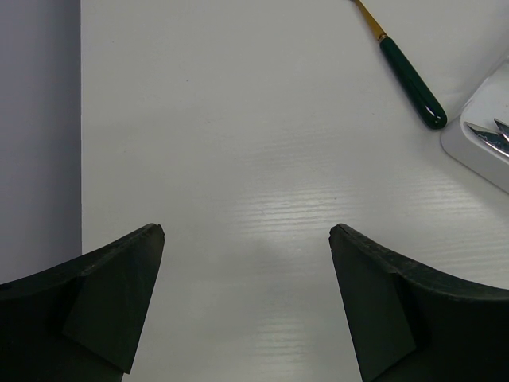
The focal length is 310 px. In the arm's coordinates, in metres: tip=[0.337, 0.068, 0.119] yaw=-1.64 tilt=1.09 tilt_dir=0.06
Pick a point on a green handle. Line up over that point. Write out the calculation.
Green handle: pixel (426, 105)
Where the gripper would land: (281, 239)
Gap right in the image ≈ 0.115 m
Gap up in the image ≈ 0.097 m
Image right, in the arm's axes = (cos(yaw), sin(yaw)) = (cos(-1.64), sin(-1.64)) = (-0.069, -0.998)
Image up, in the arm's axes = (-sin(yaw), cos(yaw)) = (0.998, -0.069)
Move = gap right × image right + gap up × image up = 0.115 × (-0.069, -0.998) + 0.097 × (0.998, -0.069) = (0.089, -0.121) m
New position = tip + move = (0.337, 0.068) + (0.089, -0.121) = (0.426, -0.053) m
Distance to move = √(0.089² + (-0.121)²) = 0.150 m
Lined up before the move (within 0.02 m)? 0.150 ≥ 0.02, so no
